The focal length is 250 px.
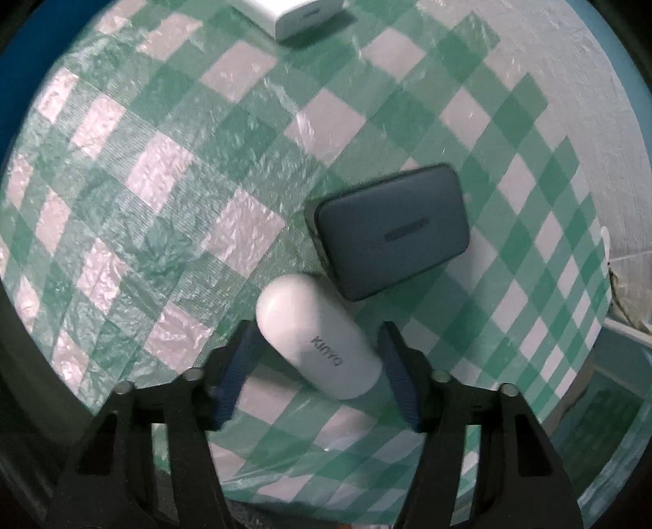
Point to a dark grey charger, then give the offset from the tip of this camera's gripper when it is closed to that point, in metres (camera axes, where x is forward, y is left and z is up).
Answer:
[390,236], offset (-0.039, -0.027, 0.047)

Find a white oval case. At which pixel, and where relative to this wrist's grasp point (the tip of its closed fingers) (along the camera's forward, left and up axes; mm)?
[318,342], offset (-25, 0, 3)

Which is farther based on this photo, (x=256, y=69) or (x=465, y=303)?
(x=465, y=303)

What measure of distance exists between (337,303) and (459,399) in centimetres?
6.6

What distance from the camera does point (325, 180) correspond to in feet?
0.388

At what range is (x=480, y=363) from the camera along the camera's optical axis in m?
0.149

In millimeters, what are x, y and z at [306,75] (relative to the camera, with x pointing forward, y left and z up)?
(106, 5, 99)

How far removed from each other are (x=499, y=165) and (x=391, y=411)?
180 mm

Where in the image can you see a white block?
(307, 14)

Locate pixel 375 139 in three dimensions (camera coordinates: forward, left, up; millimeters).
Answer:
(117, -31, 64)

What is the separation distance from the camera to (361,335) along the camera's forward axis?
112 mm

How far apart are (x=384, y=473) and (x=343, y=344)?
15.1 cm

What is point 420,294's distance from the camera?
0.442 ft

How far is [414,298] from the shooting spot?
13.5 centimetres

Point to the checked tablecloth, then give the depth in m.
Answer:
(163, 182), 0.106 m

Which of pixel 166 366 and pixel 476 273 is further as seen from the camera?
pixel 476 273

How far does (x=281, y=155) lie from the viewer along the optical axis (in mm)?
113

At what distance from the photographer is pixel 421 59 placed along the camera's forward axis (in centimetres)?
10.5

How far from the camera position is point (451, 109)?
115mm

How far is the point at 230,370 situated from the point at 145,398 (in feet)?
0.114

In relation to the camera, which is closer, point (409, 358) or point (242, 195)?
point (409, 358)
